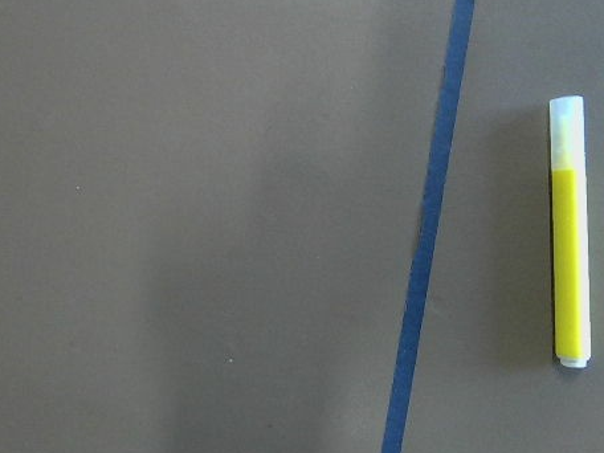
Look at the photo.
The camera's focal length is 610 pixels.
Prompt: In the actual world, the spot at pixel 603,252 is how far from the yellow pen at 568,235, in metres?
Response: Around 0.022 m.

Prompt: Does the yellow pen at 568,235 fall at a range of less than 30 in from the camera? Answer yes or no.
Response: Yes

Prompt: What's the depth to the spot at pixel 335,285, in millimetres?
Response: That's 328 mm.

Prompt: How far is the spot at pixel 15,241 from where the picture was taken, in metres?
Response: The spot at pixel 15,241 sits about 0.353 m away.

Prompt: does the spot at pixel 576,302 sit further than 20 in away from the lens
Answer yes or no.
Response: No

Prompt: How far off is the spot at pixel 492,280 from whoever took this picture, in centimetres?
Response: Roughly 31.7 cm from the viewpoint.

